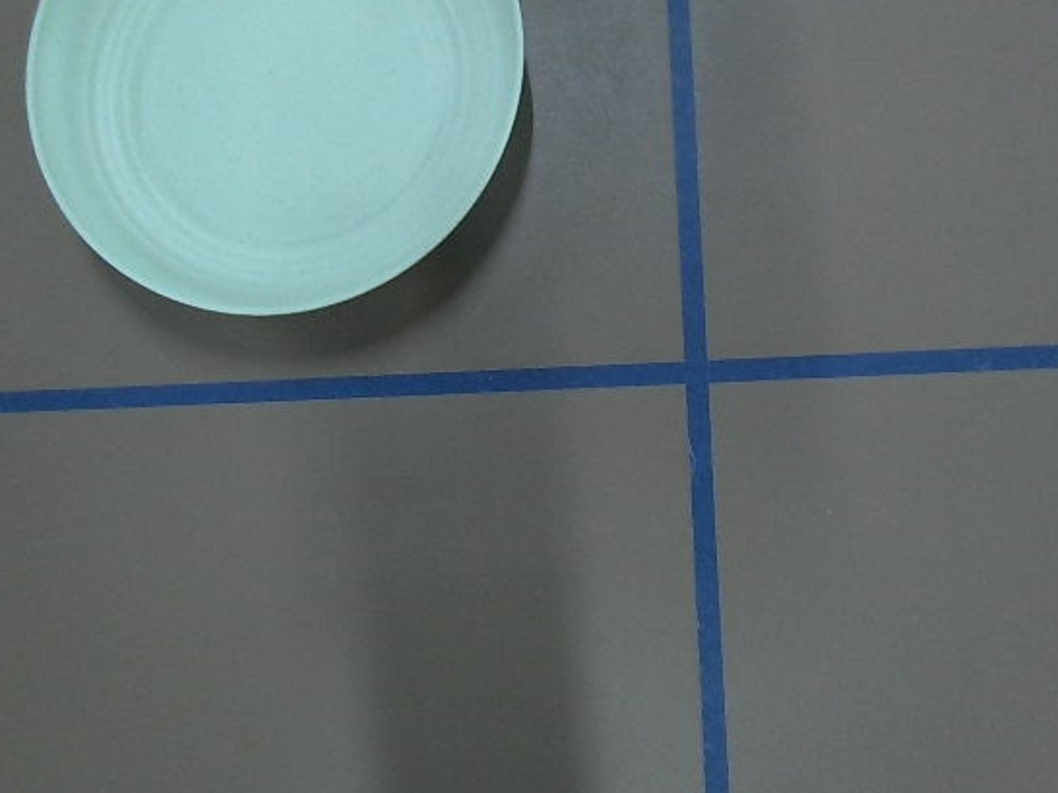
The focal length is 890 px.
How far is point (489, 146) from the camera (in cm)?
39.3
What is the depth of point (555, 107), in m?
0.416
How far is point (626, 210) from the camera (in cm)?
40.9
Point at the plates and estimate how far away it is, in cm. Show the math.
Location: (278, 111)
Opposite edges: (30, 125), (514, 125)
Apparent size = 514 - 30 = 484 px
Actual size ≈ 22.4 cm
Distance = focal length * actual size / apparent size = 890 * 22.4 / 484 = 41.2 cm
